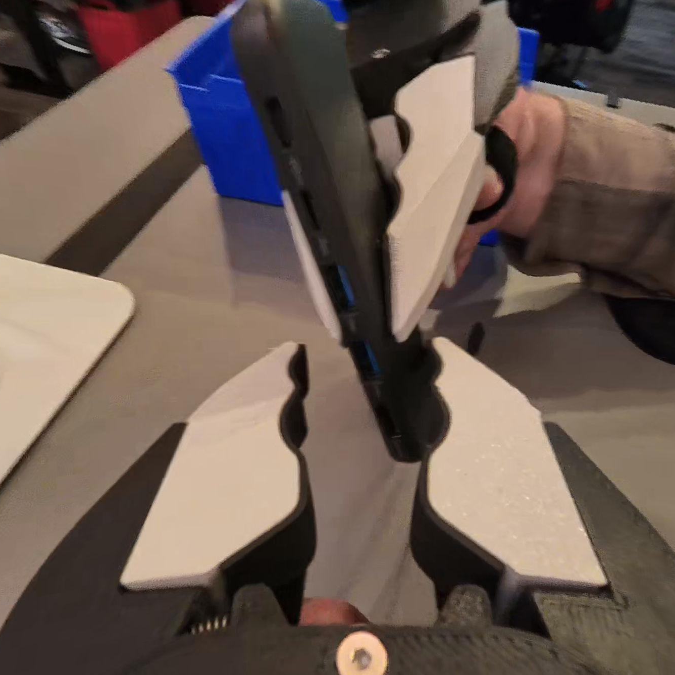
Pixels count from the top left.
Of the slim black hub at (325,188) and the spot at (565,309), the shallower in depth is the slim black hub at (325,188).
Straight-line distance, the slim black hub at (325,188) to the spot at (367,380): 5.1 centimeters.
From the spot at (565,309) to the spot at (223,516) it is 33.7 centimeters.
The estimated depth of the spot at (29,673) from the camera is 5.0 centimeters.
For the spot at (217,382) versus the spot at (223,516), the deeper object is the spot at (217,382).
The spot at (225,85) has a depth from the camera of 31.5 centimeters.
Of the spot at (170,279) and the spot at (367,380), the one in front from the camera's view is the spot at (367,380).
